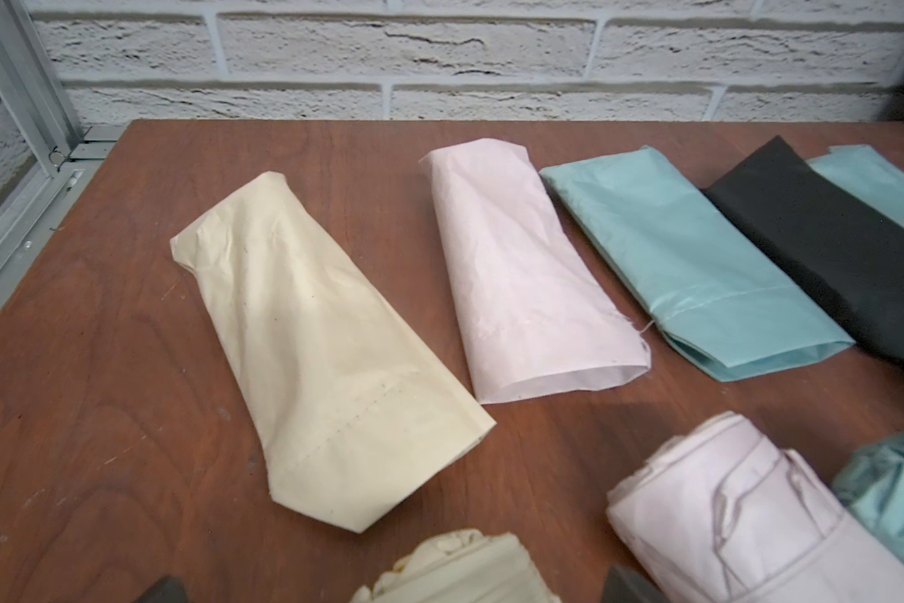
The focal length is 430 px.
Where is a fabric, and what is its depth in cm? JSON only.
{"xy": [364, 415], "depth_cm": 16.7}
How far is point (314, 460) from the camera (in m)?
0.161
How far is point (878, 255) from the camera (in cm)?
23.7
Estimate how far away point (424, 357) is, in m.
0.186
